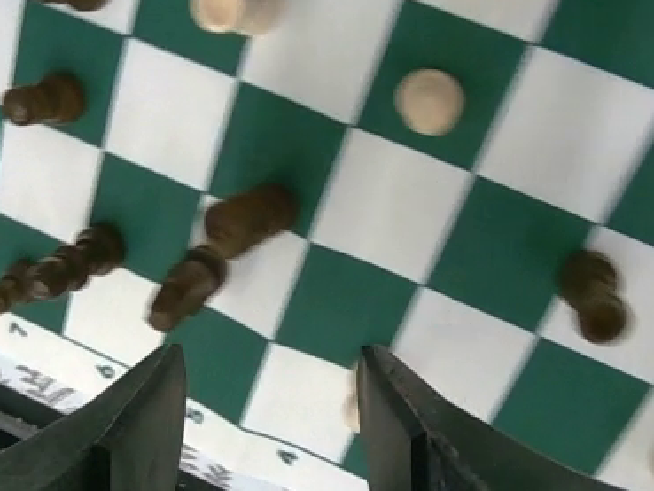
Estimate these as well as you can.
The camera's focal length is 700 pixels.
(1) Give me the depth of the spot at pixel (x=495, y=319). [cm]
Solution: Depth: 21.2 centimetres.
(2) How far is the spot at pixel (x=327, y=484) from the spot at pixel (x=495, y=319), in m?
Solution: approx 0.086 metres
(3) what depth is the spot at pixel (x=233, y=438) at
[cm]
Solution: 24.5 centimetres, roughly.
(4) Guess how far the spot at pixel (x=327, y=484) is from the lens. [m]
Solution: 0.244 metres from the camera.
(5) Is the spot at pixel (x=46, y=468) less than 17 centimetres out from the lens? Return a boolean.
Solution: True
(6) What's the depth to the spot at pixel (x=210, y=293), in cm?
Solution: Maybe 21.0 centimetres.
